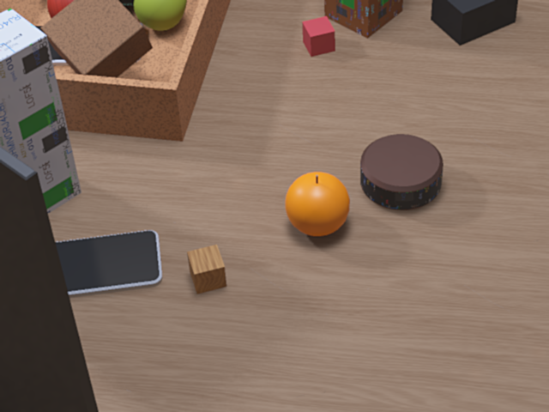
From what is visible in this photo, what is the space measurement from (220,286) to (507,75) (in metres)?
0.44

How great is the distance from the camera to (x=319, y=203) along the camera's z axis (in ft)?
3.90

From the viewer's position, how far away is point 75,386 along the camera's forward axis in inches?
31.64

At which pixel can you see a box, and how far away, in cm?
(97,37), 131.4 cm

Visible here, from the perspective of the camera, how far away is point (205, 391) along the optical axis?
3.627ft

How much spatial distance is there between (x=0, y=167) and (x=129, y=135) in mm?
674

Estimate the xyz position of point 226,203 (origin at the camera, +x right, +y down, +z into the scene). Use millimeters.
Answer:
(-50, -2, 1267)

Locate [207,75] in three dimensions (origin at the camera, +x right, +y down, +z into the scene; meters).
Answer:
(-0.078, -0.150, 1.410)

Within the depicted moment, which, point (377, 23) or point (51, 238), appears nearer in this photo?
point (51, 238)

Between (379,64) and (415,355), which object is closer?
(415,355)

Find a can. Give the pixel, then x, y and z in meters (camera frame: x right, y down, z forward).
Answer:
[401, 172], at (0.129, -0.034, 1.239)

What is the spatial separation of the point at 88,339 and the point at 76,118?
29.3 cm

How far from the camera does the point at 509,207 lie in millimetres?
1247

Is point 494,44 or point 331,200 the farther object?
point 494,44

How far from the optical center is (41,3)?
1513 millimetres

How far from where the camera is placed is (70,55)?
1.31 meters

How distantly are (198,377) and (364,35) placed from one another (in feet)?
1.70

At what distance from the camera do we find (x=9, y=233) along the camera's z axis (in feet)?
2.37

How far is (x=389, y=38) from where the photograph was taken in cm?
144.4
